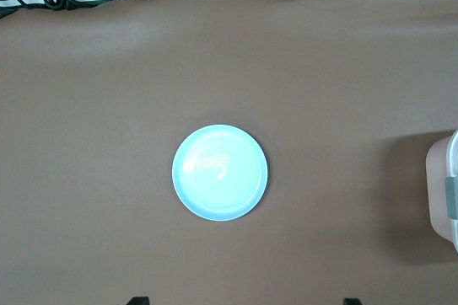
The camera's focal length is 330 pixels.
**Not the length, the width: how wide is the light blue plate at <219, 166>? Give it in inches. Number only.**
7.2

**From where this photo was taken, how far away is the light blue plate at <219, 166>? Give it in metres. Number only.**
0.639

